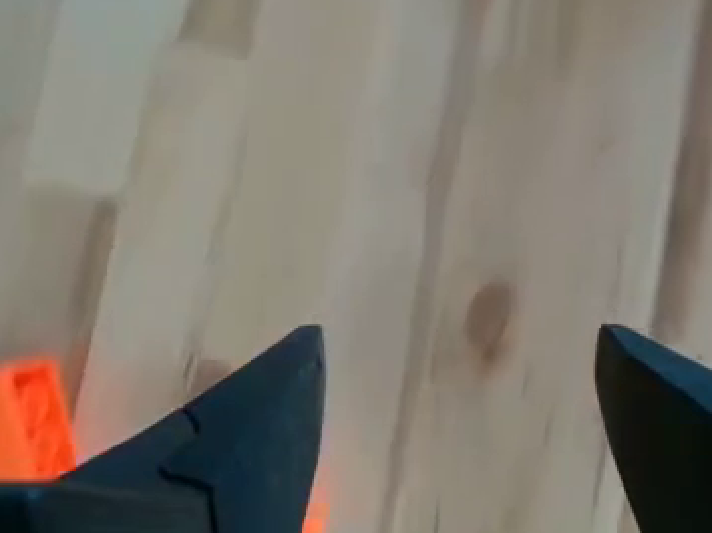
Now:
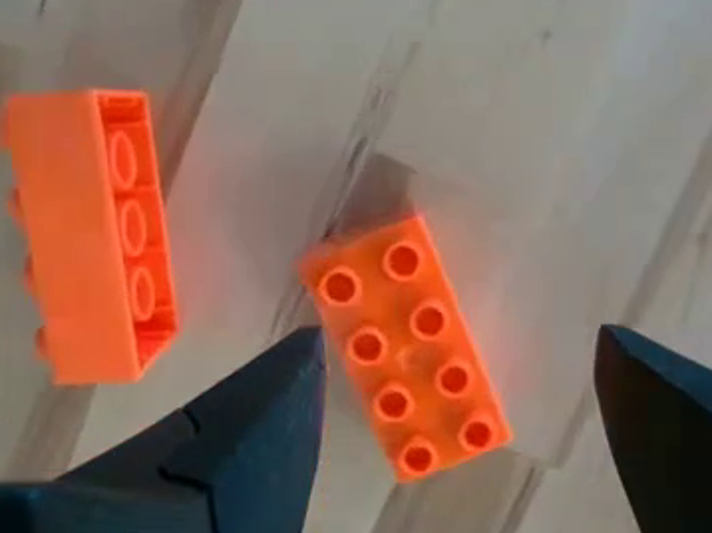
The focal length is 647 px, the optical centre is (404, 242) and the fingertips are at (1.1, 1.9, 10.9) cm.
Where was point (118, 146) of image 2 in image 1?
[29, 400]
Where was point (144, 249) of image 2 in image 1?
[53, 458]
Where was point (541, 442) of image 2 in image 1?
out of view
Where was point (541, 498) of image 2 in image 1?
out of view
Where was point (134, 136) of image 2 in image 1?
[42, 390]
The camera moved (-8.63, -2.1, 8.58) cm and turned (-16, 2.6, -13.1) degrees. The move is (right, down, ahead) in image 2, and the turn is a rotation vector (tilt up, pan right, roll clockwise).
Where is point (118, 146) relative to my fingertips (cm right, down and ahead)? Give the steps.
Same point in image 1: (29, 400)
Lens distortion: small
With the camera's turn undone = (29, 400) rotated by (16, -2.6, 13.1) degrees = (-13, 126)
Shift in x = -13 - 118 = -131 px
Pixels from centre = -13 - 404 = -417 px
Depth = (focal length * move right - pixels from centre * move ahead) / shift = (647 * (-8.63) - (-417) * 8.58) / (-131) = (-5583.61 - (-3577.86)) / (-131) = -2005.75 / (-131) = 15.3 cm
Right of the camera = (x - centre x) * depth / focal length = (118 - 404) * 15.3 / 647 = -6.8 cm
Down from the camera = (y - centre y) * depth / focal length = (146 - 242) * 15.3 / 647 = -2.3 cm
Offset = (right, down, depth) - fingertips = (-6.8, -2.3, 15.3) - (1.1, 1.9, 10.9) = (-7.9, -4.2, 4.4) cm
Would closing now pinch that exact spot? no
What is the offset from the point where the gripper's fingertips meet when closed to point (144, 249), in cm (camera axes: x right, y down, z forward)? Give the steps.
Same point in image 1: (53, 458)
Lens distortion: small
With the camera's turn undone = (53, 458) rotated by (16, -2.6, 13.1) degrees = (8, 188)
Shift in x = 8 - 144 = -136 px
Pixels from centre = 8 - 404 = -396 px
Depth = (focal length * move right - pixels from centre * move ahead) / shift = (647 * (-8.63) - (-396) * 8.58) / (-136) = (-5583.61 - (-3397.68)) / (-136) = -2185.93 / (-136) = 16.1 cm
Right of the camera = (x - centre x) * depth / focal length = (144 - 404) * 16.1 / 647 = -6.5 cm
Down from the camera = (y - centre y) * depth / focal length = (249 - 242) * 16.1 / 647 = 0.2 cm
Offset = (right, down, depth) - fingertips = (-6.5, 0.2, 16.1) - (1.1, 1.9, 10.9) = (-7.6, -1.7, 5.2) cm
Would closing now pinch that exact spot? no
